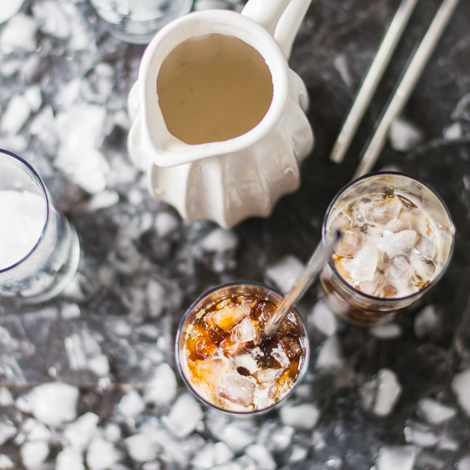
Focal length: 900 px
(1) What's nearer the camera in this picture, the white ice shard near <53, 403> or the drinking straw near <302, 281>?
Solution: Closer: the drinking straw
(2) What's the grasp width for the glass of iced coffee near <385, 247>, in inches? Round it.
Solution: The glass of iced coffee near <385, 247>: about 3 inches.
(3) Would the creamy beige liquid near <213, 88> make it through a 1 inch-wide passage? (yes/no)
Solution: No
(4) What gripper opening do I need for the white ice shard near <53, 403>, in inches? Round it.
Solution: Something like 1 inch.
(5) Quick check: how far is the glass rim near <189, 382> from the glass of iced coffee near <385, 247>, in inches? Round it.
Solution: Close to 5 inches.
